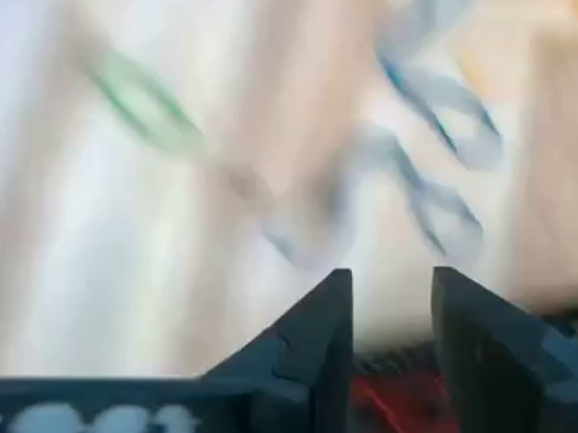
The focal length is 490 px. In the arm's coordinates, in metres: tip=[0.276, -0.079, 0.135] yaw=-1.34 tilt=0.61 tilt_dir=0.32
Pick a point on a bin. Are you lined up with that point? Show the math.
Bin: pixel (412, 414)
Spot straight below the gripper: (391, 315)
Offset right in the image ~ 0.009 m
Offset up in the image ~ -0.047 m
Image right, in the arm's axes = (cos(yaw), sin(yaw)) = (cos(-1.34), sin(-1.34)) = (0.229, -0.973)
Image up, in the arm's axes = (-sin(yaw), cos(yaw)) = (0.973, 0.229)
Move = offset right * image right + offset up * image up = 0.009 * (0.229, -0.973) + (-0.047) * (0.973, 0.229) = (-0.044, -0.020) m
Goal = tip + move = (0.276, -0.079) + (-0.044, -0.020) = (0.232, -0.099) m
Length of the move = sqrt((-0.044)**2 + (-0.020)**2) = 0.048 m
Lined up (within 0.02 m)? 0.048 >= 0.02, so no
